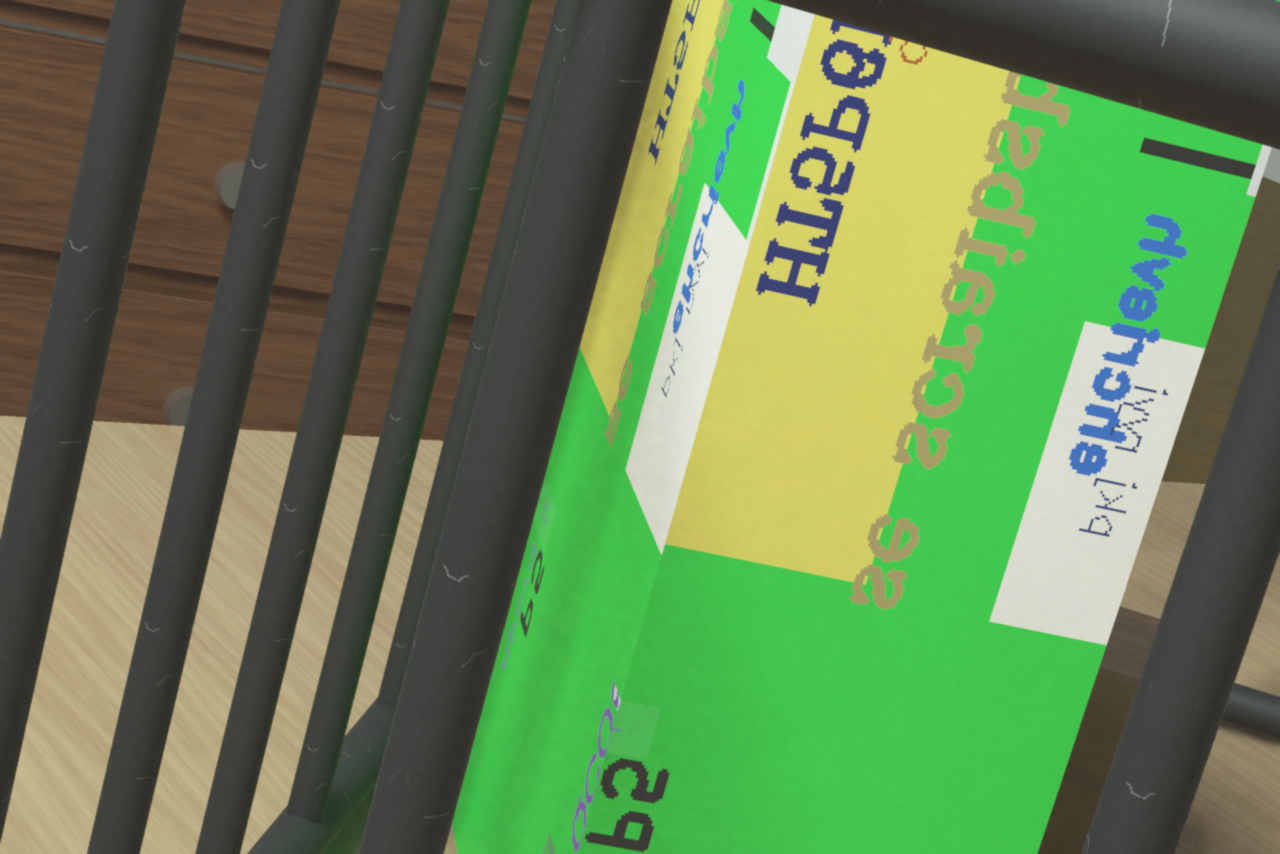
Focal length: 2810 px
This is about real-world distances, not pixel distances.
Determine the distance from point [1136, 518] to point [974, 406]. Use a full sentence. A string stretched from point [1136, 518] to point [974, 406] would measure 0.027 meters.
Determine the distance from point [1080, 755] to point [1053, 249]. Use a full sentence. A string stretched from point [1080, 755] to point [1053, 249] would measure 0.152 meters.
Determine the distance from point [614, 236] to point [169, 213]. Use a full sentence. A string stretched from point [614, 236] to point [169, 213] would measure 1.200 meters.
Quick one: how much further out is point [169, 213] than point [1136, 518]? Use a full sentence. The depth of point [169, 213] exceeds that of point [1136, 518] by 1.231 meters.
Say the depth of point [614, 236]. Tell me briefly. Judging by eye, point [614, 236] is 0.420 meters from the camera.
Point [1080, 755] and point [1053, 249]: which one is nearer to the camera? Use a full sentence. Between point [1080, 755] and point [1053, 249], the one that comes first in depth is point [1053, 249].
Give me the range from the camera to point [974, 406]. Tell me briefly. Measured from the camera, point [974, 406] is 0.349 meters away.
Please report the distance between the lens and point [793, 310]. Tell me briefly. The photo places point [793, 310] at a depth of 0.341 meters.
